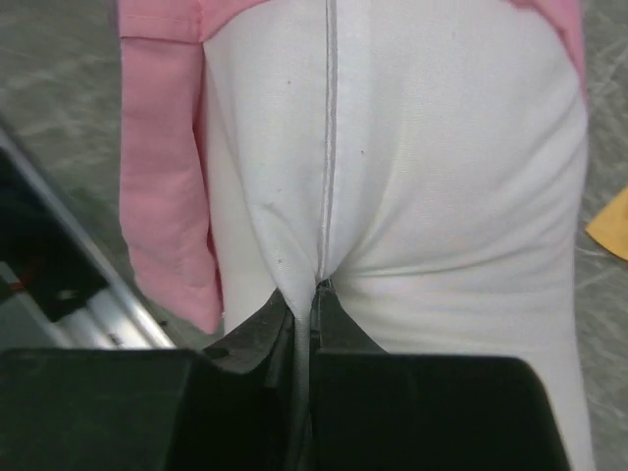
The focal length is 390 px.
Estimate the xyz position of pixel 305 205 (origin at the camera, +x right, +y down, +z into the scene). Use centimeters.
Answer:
(-0.6, -1.1, 14.8)

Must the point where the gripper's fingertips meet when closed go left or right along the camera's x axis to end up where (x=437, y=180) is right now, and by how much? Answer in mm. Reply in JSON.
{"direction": "right", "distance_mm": 56}

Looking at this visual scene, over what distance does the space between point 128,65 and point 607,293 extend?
484 mm

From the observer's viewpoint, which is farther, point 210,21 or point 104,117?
point 104,117

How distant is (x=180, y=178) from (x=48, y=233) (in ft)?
1.065

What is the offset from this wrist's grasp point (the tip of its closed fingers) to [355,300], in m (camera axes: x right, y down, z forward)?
(0.020, 0.011, 0.021)

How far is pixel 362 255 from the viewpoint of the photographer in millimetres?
166

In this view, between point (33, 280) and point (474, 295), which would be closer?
point (474, 295)

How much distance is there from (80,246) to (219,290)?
0.287 metres

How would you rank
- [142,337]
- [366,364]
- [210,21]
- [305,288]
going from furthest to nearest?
1. [142,337]
2. [210,21]
3. [305,288]
4. [366,364]

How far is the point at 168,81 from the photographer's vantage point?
6.19 inches

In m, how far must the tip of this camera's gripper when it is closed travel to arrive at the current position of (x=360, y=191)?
0.042

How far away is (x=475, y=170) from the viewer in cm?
17.4

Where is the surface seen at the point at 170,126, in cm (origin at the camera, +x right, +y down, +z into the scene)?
(-6.5, -4.6, 16.4)

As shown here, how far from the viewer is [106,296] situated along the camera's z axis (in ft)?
1.317

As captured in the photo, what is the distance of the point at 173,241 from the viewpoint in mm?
182

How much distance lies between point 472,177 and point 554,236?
0.060m

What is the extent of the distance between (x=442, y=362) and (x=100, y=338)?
44.7 centimetres

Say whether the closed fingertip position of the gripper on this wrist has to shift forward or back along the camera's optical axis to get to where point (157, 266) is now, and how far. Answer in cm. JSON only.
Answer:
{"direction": "forward", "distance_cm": 4.1}

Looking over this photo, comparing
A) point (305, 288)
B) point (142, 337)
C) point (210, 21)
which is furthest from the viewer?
point (142, 337)

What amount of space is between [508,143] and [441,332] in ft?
0.306

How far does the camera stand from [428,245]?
0.563 feet

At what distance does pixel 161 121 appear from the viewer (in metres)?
0.162

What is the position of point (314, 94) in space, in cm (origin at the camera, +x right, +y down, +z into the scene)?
(-0.3, -5.5, 15.3)

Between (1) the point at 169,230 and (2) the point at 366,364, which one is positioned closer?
(2) the point at 366,364

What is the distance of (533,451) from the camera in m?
0.029

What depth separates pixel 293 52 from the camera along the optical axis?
0.153 metres
